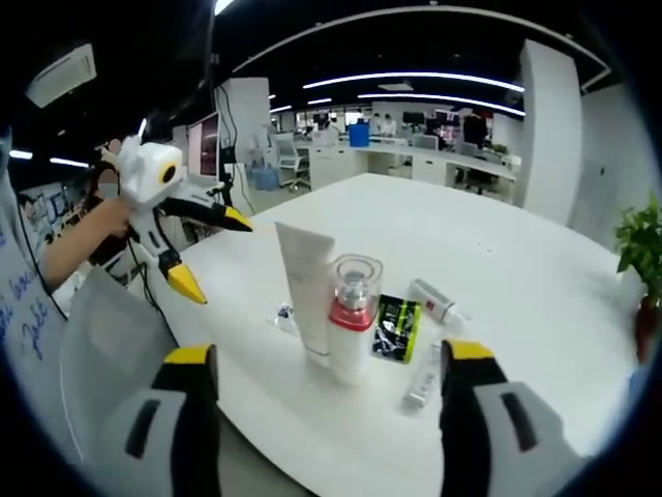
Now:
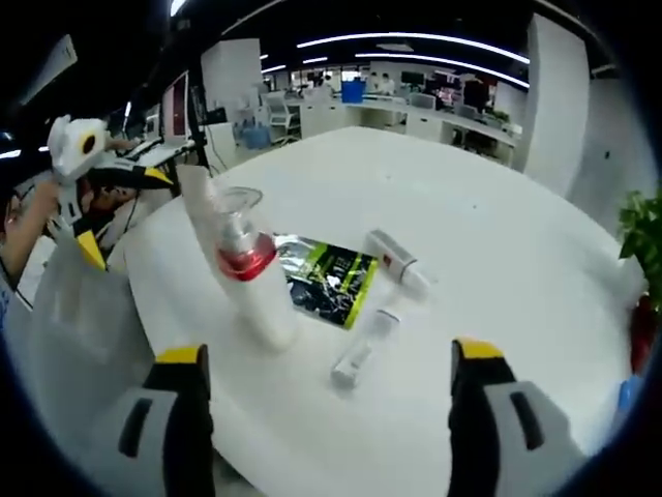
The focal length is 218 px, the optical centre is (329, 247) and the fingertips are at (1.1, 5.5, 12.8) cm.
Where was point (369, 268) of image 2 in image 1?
[415, 312]
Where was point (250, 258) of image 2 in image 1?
[364, 314]
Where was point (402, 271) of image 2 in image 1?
[444, 313]
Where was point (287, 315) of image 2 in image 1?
[364, 356]
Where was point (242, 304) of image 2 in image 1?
[337, 348]
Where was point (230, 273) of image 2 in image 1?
[342, 324]
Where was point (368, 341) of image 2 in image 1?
[431, 369]
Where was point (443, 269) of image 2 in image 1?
[474, 308]
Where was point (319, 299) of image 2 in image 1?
[378, 341]
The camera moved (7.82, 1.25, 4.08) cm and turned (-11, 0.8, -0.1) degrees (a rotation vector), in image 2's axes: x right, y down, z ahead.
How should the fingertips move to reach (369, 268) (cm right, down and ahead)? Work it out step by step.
Match in image 1: (415, 312)
Lens distortion: too large to triangulate
Depth by eye: about 29.3 cm
Right of the camera: about 5.5 cm
Down from the camera: about 3.0 cm
Offset = (right, down, depth) - fingertips = (5.5, 3.0, 29.3) - (1.1, 5.5, 12.8) = (4.4, -2.5, 16.5) cm
Between the fingers? no
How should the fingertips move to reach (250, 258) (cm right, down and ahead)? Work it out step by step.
Match in image 1: (364, 314)
Lens distortion: small
With the camera's turn undone = (364, 314) rotated by (11, -0.8, 0.1) degrees = (360, 270)
Shift in x = 360 - 250 = 110 px
Pixels from centre = 360 - 329 = 31 px
Depth = (focal length * move right - pixels from centre * move ahead) / shift = (218 * 7.82 - 31 * 4.08) / 110 = (1704.76 - 126.48) / 110 = 1578.28 / 110 = 14.3 cm
Right of the camera: about -5.4 cm
Down from the camera: about 0.8 cm
Offset = (right, down, depth) - fingertips = (-5.4, 0.8, 14.3) - (1.1, 5.5, 12.8) = (-6.5, -4.7, 1.5) cm
Between the fingers? no
